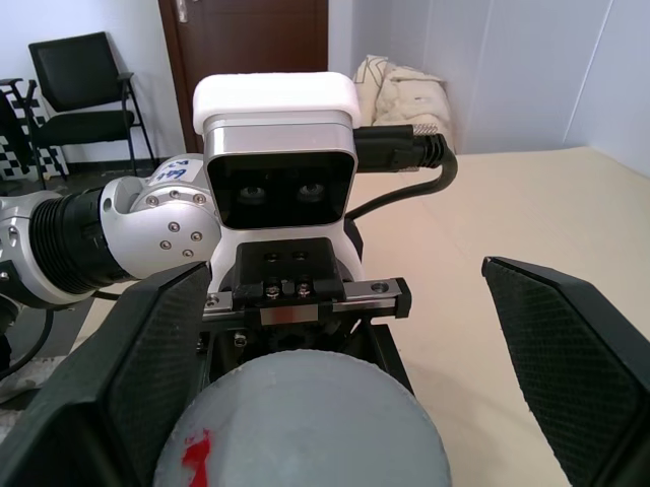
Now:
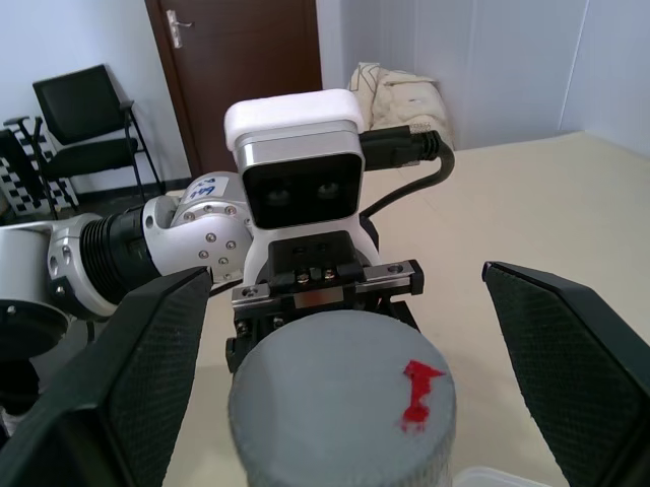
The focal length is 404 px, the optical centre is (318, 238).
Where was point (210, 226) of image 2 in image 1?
[174, 214]
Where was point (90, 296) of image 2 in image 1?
[39, 283]
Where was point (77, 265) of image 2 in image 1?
[25, 248]
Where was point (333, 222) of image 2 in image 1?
[314, 228]
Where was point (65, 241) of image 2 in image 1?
[13, 222]
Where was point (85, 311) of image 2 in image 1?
[35, 299]
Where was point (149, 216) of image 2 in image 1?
[108, 198]
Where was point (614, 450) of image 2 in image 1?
on the gripper
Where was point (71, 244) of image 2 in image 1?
[19, 224]
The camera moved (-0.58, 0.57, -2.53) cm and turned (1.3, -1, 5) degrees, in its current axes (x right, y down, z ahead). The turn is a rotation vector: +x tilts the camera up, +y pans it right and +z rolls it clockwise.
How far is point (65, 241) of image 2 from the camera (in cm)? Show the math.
Match in image 1: (13, 222)
Lens distortion: small
Corrected for the turn = (13, 222) rotated by (-1.3, 1, -5) degrees = (24, 257)
Shift in x = 24 - 65 = -41 px
Pixels from centre = 24 - 318 = -294 px
Depth = (focal length · move right - pixels from centre · move ahead) / shift = (404 · (-0.58) - (-294) · (-2.53)) / (-41) = (-234.32 - 743.82) / (-41) = -978.14 / (-41) = 23.9 cm
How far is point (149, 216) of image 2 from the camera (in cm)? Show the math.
Match in image 1: (108, 198)
Lens distortion: small
Corrected for the turn = (108, 198) rotated by (-1.3, 1, -5) degrees = (115, 225)
Shift in x = 115 - 149 = -34 px
Pixels from centre = 115 - 318 = -203 px
Depth = (focal length · move right - pixels from centre · move ahead) / shift = (404 · (-0.58) - (-203) · (-2.53)) / (-34) = (-234.32 - 513.59) / (-34) = -747.91 / (-34) = 22.0 cm
